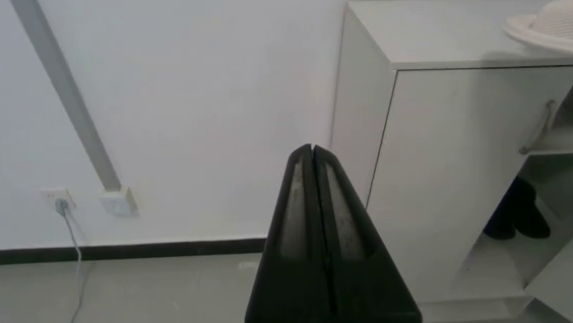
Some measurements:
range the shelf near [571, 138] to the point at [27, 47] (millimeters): 864
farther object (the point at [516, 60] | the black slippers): black slippers
